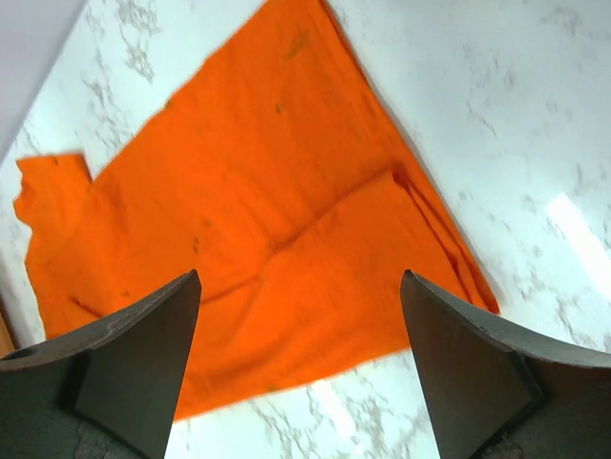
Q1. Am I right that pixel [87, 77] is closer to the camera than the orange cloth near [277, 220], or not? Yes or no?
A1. No.

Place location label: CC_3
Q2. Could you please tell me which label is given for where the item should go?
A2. The label is CC_3.

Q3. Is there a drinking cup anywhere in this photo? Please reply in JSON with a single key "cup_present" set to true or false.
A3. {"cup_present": false}

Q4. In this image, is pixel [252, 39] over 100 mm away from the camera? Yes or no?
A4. Yes.

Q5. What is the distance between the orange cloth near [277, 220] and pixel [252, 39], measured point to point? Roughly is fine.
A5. 158 mm.

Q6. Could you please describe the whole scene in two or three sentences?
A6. A bright orange piece of fabric lies spread out, with some folds and creases, on a white surface with a grey speckled or marbled pattern. Two dark gripper fingers reach in from the bottom left and bottom right of the view.

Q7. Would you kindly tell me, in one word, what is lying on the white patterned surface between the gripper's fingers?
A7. Fabric

